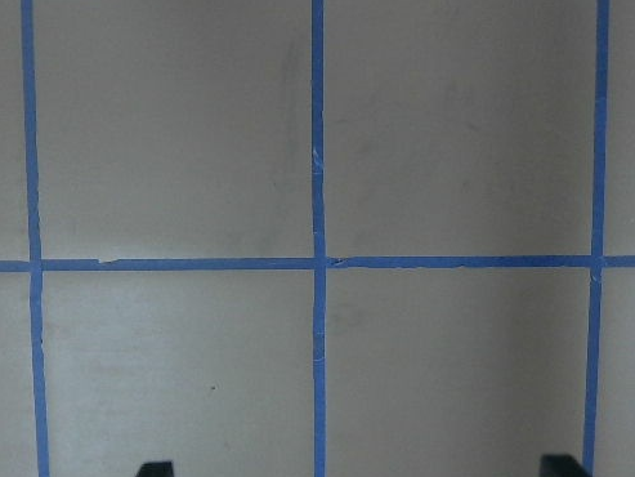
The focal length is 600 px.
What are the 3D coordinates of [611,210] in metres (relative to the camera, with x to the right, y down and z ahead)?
(0.248, -0.023, 0.511)

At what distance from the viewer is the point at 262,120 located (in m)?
0.51

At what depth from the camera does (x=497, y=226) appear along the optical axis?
1.678 feet

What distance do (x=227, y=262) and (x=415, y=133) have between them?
0.19m

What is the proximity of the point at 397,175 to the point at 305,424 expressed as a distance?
22.9 centimetres

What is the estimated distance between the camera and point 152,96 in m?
0.50

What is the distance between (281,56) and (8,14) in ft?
0.76

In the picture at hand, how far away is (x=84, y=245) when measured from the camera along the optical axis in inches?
20.11

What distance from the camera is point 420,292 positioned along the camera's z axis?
0.51 metres

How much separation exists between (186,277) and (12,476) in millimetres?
238

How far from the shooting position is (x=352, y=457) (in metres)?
0.52

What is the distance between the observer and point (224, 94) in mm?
505

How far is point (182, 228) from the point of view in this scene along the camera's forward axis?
0.51m

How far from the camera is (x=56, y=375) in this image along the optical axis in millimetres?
517

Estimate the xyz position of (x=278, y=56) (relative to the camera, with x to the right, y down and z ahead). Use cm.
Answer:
(-3.2, -15.2, 50.3)

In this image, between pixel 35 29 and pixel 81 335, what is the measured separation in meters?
0.26

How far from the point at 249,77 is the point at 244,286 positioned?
0.18 metres

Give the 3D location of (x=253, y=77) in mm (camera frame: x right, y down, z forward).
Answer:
(-54, -134, 504)
